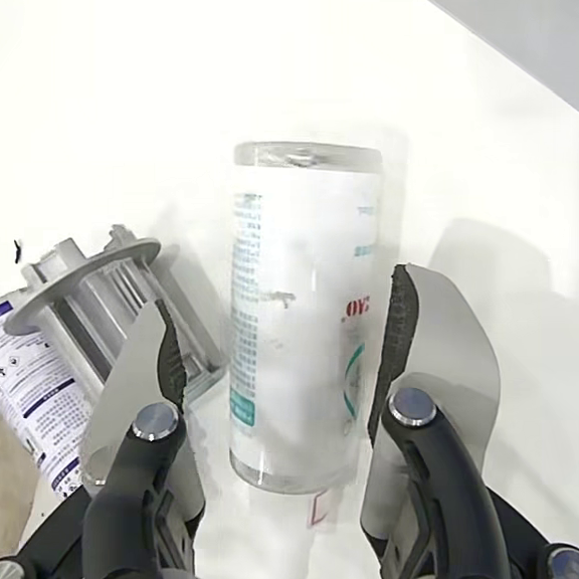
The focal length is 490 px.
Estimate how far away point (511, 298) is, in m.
0.126
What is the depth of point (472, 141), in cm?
12.2
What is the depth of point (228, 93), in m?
0.155
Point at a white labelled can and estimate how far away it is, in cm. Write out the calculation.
Location: (33, 386)
Opposite edges: (2, 417), (70, 371)
Span in the image = √((70 - 2)² + (417 - 371)²) = 82 px
Real span ≈ 2.9 cm
Depth = focal length × real span / span in the image = 490 × 2.9 / 82 = 17.3 cm
